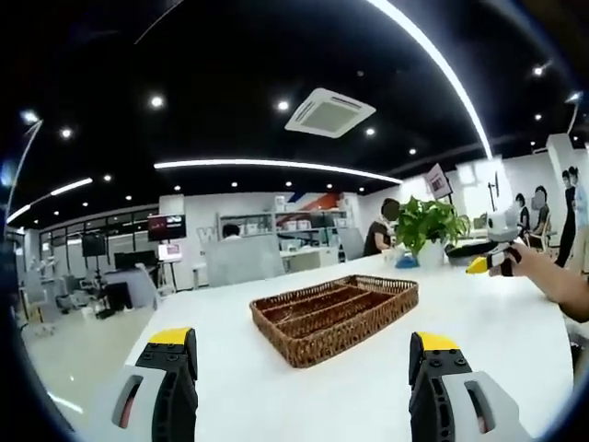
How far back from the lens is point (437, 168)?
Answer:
1.63 meters
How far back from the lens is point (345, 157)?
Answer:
3.92 meters
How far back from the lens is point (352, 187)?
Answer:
5.69 meters
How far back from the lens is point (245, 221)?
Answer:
4.86 meters
